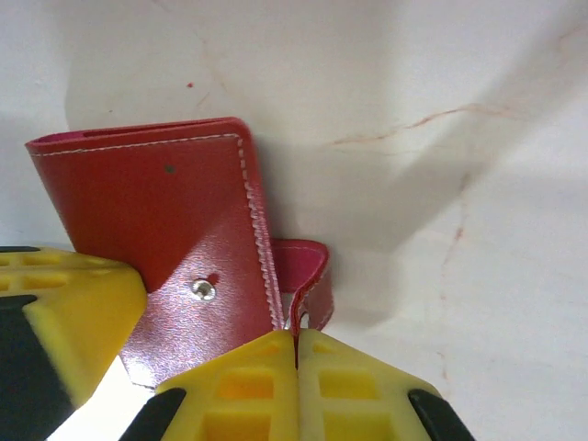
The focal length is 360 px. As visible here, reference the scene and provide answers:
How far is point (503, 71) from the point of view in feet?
0.27

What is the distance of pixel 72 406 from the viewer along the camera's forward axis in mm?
99

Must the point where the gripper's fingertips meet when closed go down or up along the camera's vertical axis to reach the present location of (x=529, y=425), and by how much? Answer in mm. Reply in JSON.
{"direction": "down", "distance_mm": 39}

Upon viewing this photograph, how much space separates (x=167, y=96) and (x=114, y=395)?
166mm

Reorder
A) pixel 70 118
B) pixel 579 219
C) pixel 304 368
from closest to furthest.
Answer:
pixel 304 368, pixel 579 219, pixel 70 118

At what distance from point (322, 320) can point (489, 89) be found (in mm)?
79

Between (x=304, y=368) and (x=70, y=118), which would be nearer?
(x=304, y=368)

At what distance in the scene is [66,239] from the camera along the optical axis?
0.478 ft

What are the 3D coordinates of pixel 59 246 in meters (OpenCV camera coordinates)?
(-0.097, 0.011, 0.149)

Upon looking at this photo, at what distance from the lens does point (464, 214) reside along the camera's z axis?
10.0cm

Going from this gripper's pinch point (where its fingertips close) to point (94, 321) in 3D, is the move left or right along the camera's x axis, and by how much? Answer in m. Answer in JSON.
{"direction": "left", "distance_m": 0.058}

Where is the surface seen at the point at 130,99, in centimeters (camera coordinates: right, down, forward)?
(-5.0, -3.7, 11.1)

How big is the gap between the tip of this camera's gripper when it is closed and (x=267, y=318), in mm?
28

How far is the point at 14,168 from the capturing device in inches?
5.35

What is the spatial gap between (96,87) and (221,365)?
94 mm

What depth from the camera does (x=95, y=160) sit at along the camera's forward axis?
0.11 meters

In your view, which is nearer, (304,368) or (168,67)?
(304,368)

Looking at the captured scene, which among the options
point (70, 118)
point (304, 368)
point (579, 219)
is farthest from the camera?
point (70, 118)

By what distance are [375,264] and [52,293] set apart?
0.305ft

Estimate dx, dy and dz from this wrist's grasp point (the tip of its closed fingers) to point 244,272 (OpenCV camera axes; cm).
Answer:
(-1.6, -1.7, 2.0)

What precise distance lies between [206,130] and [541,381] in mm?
132

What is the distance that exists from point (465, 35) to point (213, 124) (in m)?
0.06

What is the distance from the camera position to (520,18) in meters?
0.08

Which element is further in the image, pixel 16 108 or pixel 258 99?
pixel 16 108

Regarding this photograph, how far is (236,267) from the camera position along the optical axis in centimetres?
11.3

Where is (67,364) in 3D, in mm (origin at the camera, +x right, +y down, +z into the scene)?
(-60, 38, 95)

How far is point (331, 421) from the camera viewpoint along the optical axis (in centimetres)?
5.7
